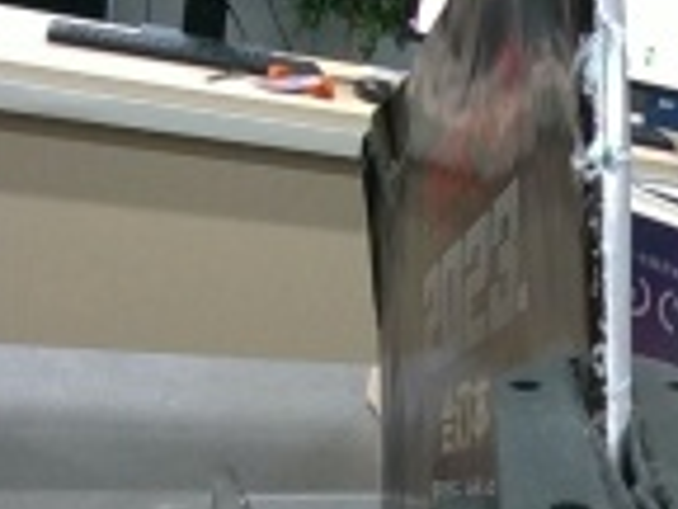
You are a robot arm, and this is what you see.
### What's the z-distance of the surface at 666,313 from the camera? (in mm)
Its depth is about 322 millimetres.

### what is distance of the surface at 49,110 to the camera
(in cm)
It's 146.4 centimetres away.

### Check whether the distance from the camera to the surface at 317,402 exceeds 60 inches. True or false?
true

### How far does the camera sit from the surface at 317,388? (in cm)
The camera is 241.7 centimetres from the surface at 317,388.

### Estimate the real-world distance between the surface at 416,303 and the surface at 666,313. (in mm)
They're about 142 millimetres apart.

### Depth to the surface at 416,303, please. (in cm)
21.3 centimetres or so.

